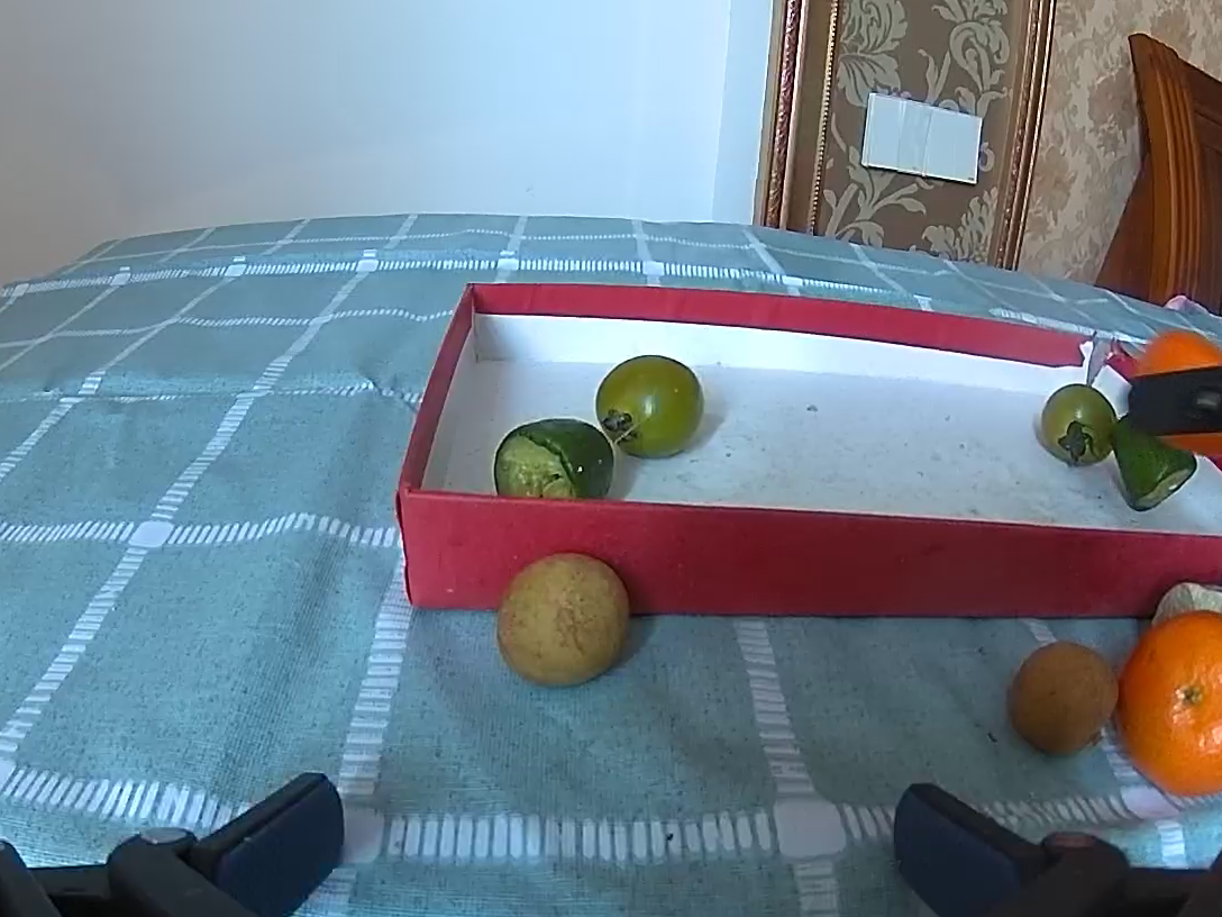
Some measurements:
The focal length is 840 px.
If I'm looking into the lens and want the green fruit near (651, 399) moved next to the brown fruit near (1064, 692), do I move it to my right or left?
Left
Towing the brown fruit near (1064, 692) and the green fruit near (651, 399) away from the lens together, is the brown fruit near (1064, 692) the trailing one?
Yes
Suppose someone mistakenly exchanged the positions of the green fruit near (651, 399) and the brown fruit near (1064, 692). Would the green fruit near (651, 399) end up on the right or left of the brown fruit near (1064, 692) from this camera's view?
Right
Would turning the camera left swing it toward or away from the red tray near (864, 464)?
Away from
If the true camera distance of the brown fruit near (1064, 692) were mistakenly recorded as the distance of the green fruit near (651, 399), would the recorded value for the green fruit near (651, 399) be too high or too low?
Too low
